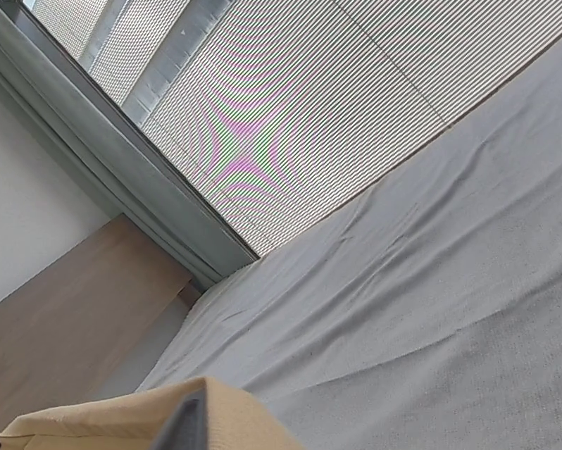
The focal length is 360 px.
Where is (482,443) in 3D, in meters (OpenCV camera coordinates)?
(0.160, 0.166, 0.246)

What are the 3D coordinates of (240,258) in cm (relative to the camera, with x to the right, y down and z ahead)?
(-14.8, 12.3, 134.8)

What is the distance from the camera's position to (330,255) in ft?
2.708

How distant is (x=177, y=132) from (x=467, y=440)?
1.293 m

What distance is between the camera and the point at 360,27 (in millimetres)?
977

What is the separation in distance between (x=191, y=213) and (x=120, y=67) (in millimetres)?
648

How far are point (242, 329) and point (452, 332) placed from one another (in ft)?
1.770

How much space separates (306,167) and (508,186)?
780 mm

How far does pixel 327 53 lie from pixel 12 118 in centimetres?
133.7

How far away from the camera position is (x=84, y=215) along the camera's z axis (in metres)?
1.333

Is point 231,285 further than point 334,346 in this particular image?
Yes

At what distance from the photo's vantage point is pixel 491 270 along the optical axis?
0.398 m

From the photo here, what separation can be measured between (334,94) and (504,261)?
82.9 cm

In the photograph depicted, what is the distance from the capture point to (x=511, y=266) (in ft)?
1.235

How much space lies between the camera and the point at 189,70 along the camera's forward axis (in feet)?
3.884

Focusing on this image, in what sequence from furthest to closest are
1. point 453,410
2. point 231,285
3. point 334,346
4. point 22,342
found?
point 231,285, point 22,342, point 334,346, point 453,410

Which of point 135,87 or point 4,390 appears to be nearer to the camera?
point 4,390

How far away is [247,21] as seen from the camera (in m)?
1.054

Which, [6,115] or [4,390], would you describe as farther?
[6,115]

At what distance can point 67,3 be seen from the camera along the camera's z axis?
1.188 metres

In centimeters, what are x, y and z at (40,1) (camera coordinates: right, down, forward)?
(-103.4, -99.7, 121.4)

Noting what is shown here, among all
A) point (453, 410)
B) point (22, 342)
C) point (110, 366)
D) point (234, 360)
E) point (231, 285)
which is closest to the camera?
point (453, 410)

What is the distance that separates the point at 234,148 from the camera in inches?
49.93
